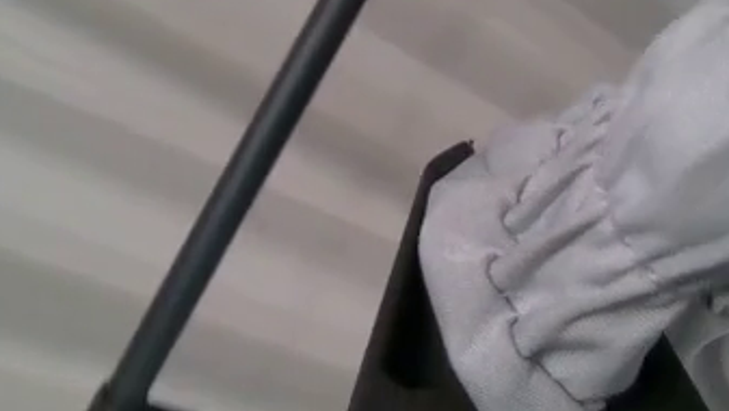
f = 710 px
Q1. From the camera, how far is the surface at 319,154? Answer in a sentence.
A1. The distance from the camera to the surface at 319,154 is 112.2 cm.

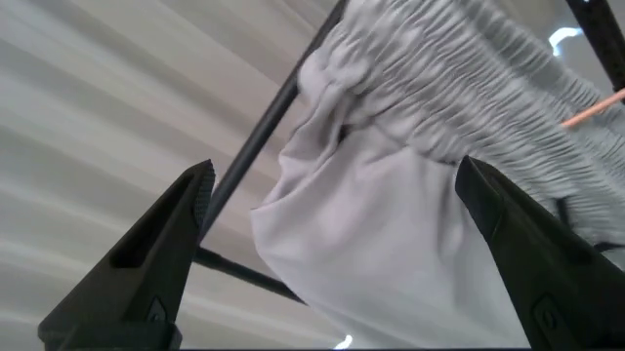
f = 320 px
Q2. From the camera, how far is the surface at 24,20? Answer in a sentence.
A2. The distance from the camera to the surface at 24,20 is 75.1 cm.

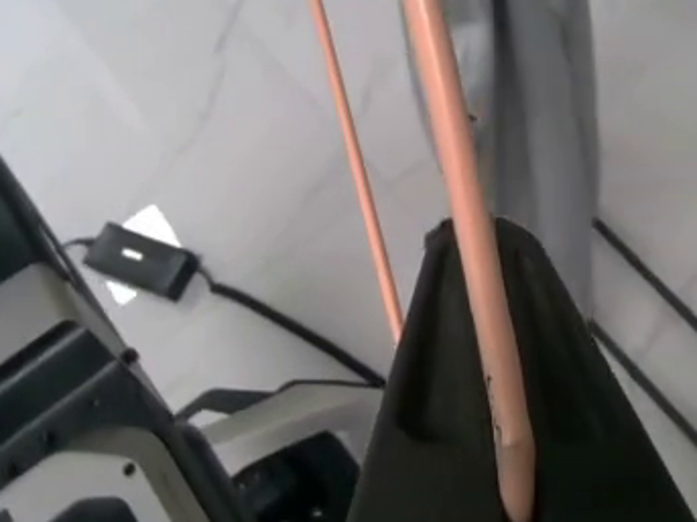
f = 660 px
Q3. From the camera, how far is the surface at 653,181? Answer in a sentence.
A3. The distance from the camera to the surface at 653,181 is 122.0 cm.

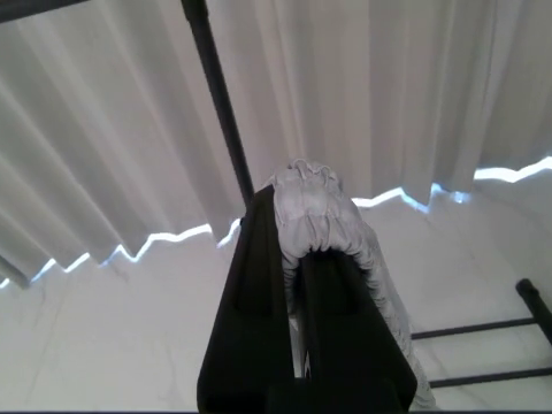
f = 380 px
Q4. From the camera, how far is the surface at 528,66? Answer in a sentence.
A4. The distance from the camera to the surface at 528,66 is 117.3 cm.

